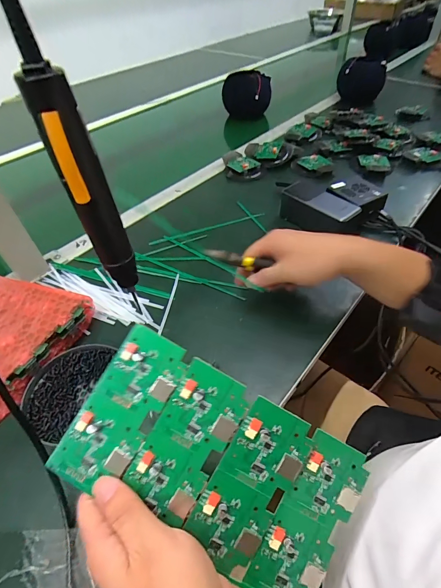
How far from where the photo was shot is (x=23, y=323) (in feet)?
1.246

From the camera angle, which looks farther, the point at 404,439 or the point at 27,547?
the point at 404,439

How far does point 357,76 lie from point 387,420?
0.932 meters

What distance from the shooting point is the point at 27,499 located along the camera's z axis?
283mm

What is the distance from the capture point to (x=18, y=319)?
0.390 m

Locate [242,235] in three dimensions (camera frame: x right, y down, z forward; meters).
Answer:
(0.039, -0.096, 0.538)

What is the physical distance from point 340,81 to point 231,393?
1.004m

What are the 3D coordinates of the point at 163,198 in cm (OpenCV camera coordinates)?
(-11.1, -18.7, 64.4)

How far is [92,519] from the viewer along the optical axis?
207 millimetres

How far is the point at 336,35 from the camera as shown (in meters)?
1.601

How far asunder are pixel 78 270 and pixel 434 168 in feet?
2.408

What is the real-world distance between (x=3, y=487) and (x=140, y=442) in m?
0.172

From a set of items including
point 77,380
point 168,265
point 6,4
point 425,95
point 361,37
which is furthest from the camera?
point 361,37

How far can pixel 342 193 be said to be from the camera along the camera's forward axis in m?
0.526

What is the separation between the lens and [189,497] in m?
0.216

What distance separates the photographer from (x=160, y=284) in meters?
0.470

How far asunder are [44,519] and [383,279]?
0.410 meters

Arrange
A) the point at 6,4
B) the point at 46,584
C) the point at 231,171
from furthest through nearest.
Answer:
1. the point at 231,171
2. the point at 46,584
3. the point at 6,4

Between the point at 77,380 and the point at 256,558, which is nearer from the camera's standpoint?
the point at 256,558

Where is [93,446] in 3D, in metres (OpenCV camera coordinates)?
(-0.092, 0.114, 0.230)

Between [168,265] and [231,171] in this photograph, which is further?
[231,171]

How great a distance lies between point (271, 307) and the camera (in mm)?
432

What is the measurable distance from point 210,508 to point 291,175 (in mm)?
615
